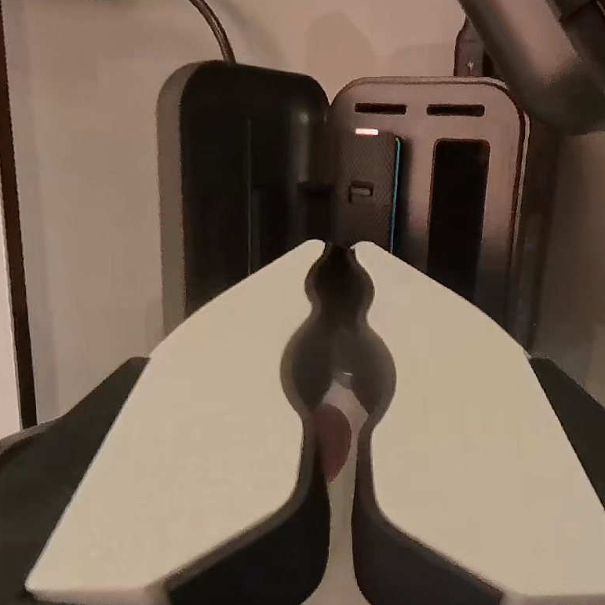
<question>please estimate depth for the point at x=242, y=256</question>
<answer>14.6 cm.</answer>
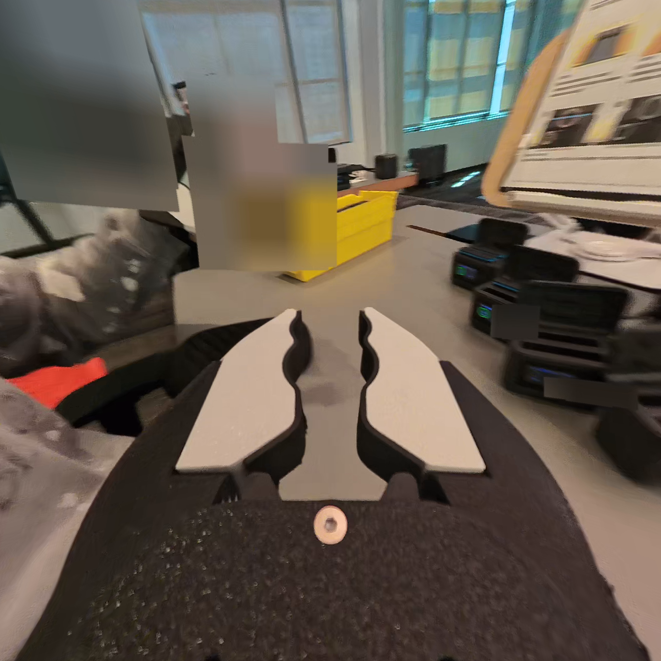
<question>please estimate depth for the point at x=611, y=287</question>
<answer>22.7 cm.</answer>
